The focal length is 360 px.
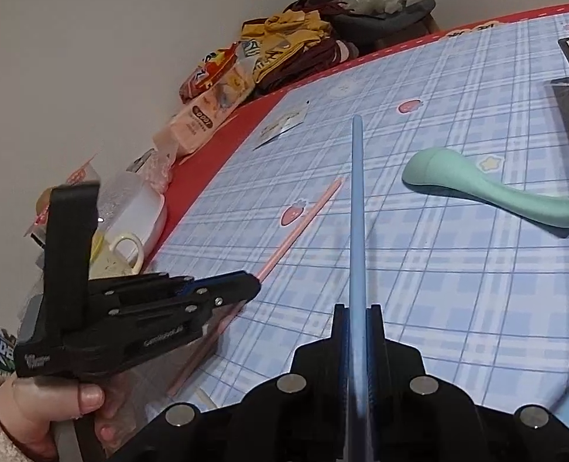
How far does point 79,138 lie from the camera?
70.2 cm

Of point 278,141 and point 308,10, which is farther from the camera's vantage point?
point 308,10

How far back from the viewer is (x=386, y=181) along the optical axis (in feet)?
0.886

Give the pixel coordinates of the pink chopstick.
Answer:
(311, 213)

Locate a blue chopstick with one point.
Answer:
(358, 196)

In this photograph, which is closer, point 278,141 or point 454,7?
point 278,141

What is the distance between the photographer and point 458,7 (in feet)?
3.027

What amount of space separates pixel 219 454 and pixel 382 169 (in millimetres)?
255

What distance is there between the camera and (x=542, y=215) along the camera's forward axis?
5.94 inches

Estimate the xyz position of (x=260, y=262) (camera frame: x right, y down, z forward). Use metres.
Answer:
(-0.020, 0.026, 0.301)

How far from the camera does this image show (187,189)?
591 mm

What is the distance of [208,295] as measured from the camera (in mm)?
234

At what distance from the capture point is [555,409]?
0.098 m

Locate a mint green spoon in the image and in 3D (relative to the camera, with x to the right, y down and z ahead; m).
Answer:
(485, 186), at (0.118, -0.026, 0.189)

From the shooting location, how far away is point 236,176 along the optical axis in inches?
19.07

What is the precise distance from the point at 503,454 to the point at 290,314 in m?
0.184

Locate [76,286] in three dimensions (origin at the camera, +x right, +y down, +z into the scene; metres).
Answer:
(-0.116, 0.030, 0.173)

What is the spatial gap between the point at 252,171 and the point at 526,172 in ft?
1.111

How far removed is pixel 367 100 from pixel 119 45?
69.1 cm

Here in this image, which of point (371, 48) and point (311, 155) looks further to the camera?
point (371, 48)
